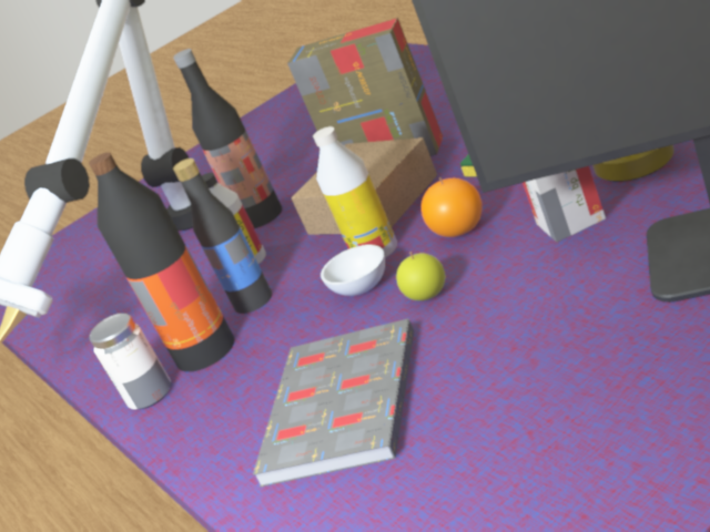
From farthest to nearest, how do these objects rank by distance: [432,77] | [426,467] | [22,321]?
1. [432,77]
2. [22,321]
3. [426,467]

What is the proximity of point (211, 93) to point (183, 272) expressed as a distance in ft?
1.303

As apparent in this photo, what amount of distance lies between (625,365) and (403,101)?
718mm

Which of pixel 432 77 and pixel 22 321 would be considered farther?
pixel 432 77

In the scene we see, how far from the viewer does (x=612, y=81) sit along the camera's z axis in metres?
1.197

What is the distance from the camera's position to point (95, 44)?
5.656 ft

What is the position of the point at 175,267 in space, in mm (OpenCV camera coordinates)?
(-231, 2, 1448)

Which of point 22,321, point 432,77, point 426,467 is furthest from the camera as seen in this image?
point 432,77

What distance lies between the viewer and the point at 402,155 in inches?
66.18

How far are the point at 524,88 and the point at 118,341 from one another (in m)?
0.601

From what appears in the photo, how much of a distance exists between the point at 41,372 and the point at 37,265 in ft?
0.846

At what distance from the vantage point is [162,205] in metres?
1.438

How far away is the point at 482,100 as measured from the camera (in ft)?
4.054

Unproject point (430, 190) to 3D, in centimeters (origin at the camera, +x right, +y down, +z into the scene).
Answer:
(10.4, -10.4, 153.2)

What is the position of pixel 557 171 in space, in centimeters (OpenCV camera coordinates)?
(22.9, -10.7, 126.7)

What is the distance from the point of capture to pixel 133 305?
5.772ft

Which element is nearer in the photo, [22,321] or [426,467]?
[426,467]

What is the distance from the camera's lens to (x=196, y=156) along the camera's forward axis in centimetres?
222.3

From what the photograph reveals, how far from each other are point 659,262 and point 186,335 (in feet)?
2.004

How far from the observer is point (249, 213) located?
1816 mm

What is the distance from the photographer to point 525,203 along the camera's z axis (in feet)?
5.116

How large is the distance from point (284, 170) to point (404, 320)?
0.680 m
